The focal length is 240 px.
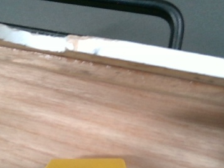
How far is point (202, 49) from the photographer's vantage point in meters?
0.281

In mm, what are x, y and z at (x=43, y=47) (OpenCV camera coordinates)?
(-36, -19, 129)

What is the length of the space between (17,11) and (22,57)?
0.171 meters

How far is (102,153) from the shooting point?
0.175 m

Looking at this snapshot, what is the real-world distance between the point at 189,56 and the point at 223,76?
0.017 metres

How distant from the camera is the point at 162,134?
0.173 m

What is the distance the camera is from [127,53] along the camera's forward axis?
0.115 m

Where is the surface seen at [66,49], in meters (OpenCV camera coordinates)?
(-0.022, -0.016, 0.118)

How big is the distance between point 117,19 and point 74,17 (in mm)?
51

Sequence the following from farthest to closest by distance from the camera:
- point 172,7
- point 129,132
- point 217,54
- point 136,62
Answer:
point 217,54 > point 129,132 > point 172,7 > point 136,62

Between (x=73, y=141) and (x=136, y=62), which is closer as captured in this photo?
(x=136, y=62)

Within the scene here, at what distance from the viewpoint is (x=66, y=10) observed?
0.291m

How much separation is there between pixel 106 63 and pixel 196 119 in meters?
0.082

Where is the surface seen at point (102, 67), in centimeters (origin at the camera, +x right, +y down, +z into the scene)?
(-0.6, -0.9, 14.0)

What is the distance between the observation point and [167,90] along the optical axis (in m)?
0.155

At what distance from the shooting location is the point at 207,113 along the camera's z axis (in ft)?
0.563

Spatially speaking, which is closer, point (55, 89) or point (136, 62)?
point (136, 62)

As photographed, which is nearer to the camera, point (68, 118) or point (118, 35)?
point (68, 118)

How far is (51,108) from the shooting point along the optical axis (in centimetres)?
17.9

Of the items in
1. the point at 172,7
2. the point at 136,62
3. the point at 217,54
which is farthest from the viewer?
the point at 217,54

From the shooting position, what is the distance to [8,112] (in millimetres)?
182

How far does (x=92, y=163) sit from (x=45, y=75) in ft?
0.254

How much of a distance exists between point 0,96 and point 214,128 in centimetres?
16.0
